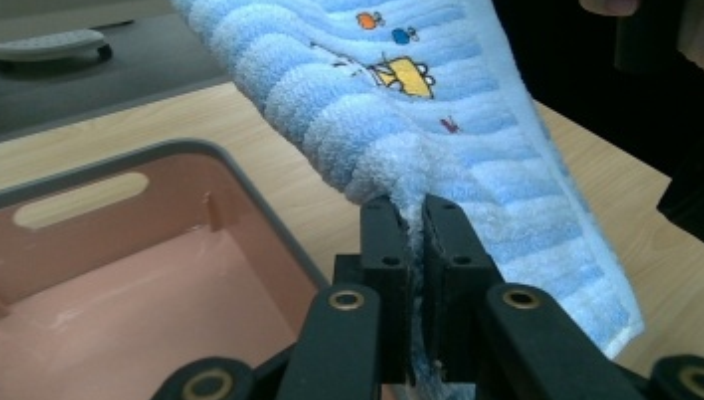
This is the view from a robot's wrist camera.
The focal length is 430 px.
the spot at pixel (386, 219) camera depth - 9 cm.
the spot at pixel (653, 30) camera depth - 22 cm.
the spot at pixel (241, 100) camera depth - 53 cm.
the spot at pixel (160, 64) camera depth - 172 cm.
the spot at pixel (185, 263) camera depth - 35 cm.
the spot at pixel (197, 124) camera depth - 49 cm.
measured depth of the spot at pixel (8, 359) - 28 cm.
